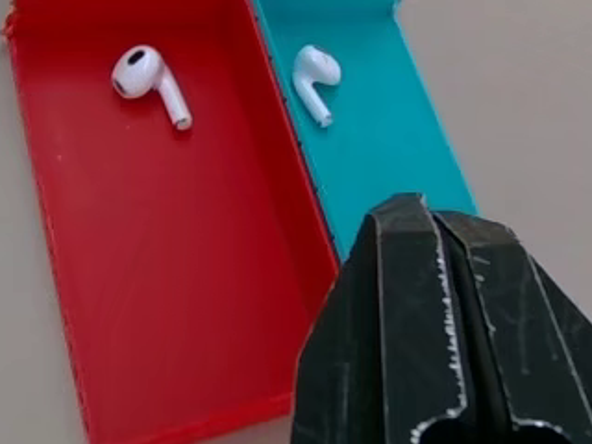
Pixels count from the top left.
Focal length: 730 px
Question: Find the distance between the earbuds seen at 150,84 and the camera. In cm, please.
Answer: approx. 24.8 centimetres

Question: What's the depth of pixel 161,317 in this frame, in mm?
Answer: approx. 224 millimetres

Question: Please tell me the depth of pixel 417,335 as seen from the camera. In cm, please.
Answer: approx. 6.4 centimetres

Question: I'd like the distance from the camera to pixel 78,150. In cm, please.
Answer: approx. 24.0 centimetres

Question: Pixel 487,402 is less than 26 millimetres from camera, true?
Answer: no

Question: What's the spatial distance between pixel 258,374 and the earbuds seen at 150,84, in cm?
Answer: approx. 10.2 centimetres

